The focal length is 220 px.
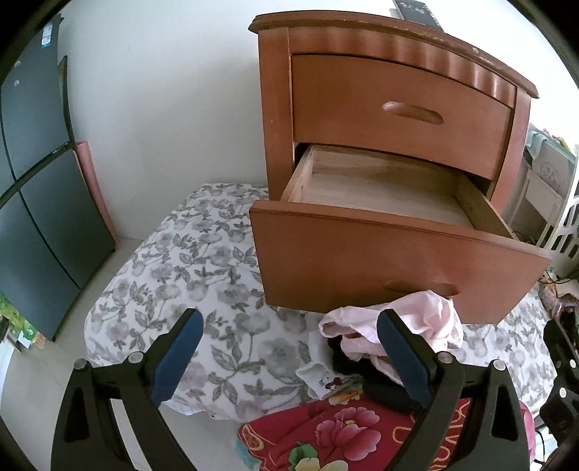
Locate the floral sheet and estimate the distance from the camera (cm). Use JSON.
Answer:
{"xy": [188, 275], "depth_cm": 48.6}

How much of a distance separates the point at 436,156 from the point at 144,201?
1301mm

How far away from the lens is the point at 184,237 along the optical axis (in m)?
0.591

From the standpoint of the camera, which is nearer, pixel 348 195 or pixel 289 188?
pixel 289 188

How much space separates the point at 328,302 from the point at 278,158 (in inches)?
9.51

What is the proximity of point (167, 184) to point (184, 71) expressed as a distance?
1.779 ft

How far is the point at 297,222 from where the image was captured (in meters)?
0.189

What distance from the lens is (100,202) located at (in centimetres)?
107.7

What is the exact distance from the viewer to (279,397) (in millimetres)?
291

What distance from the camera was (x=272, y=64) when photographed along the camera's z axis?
0.239 m

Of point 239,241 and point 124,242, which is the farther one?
point 124,242

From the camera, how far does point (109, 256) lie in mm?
1163

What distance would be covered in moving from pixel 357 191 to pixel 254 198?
0.412 m

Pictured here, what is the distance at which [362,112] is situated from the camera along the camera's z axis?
0.271 metres

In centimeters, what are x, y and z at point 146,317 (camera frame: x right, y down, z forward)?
(-30.9, 15.0, 39.5)

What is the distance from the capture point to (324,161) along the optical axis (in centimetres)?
44.3

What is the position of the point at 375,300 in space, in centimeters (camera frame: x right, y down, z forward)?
(9.9, 5.8, 23.6)

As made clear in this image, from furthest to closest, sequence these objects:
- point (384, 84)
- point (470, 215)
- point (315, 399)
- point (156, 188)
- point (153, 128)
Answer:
point (156, 188) → point (153, 128) → point (470, 215) → point (315, 399) → point (384, 84)
